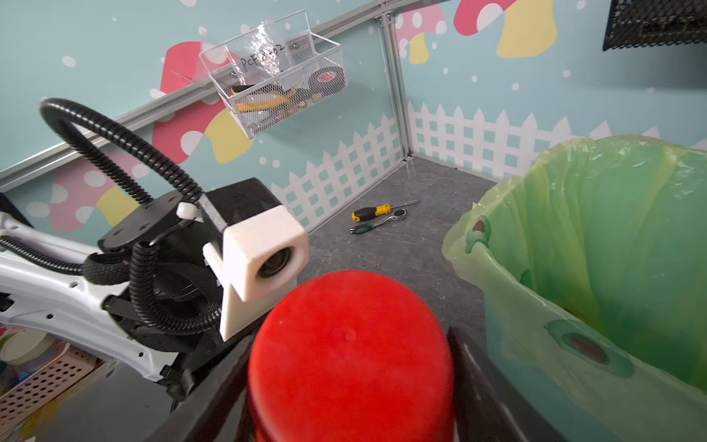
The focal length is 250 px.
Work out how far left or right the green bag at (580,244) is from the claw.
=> 0.277 metres right
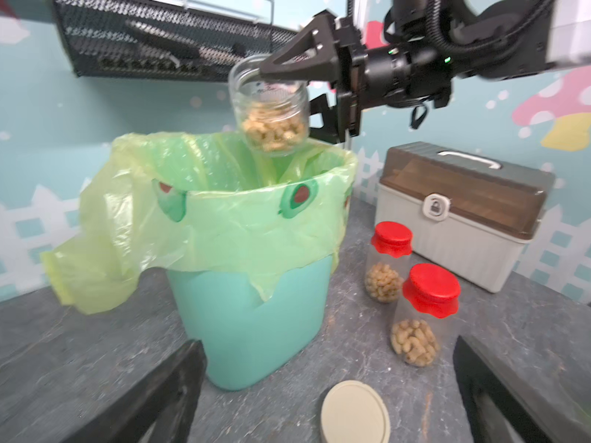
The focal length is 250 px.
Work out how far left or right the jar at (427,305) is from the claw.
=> 0.128 metres right
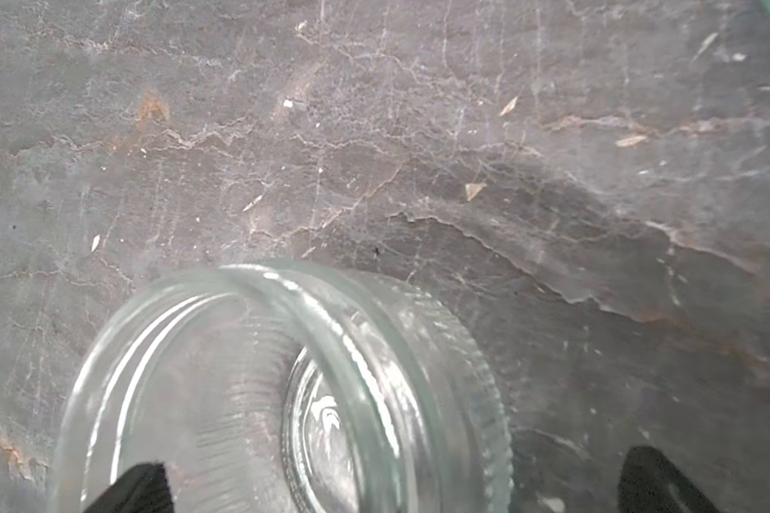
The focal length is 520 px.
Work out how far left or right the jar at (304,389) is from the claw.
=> 0.025 metres left
